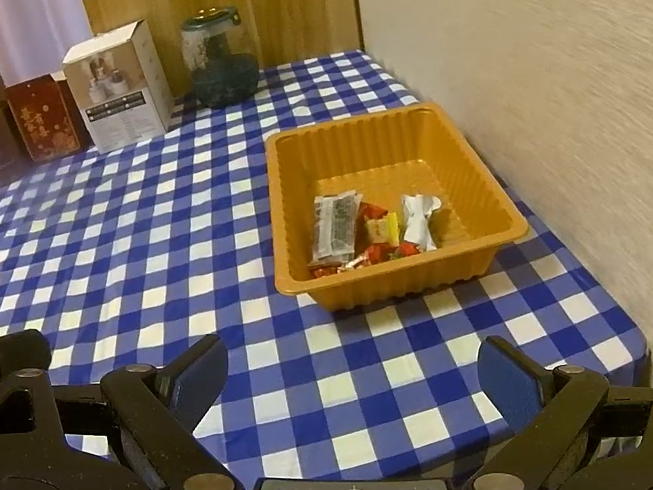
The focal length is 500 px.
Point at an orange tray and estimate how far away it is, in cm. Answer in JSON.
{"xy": [385, 157], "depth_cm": 62.4}
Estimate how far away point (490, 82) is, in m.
0.540
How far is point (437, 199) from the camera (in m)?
0.529
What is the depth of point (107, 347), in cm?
45.4
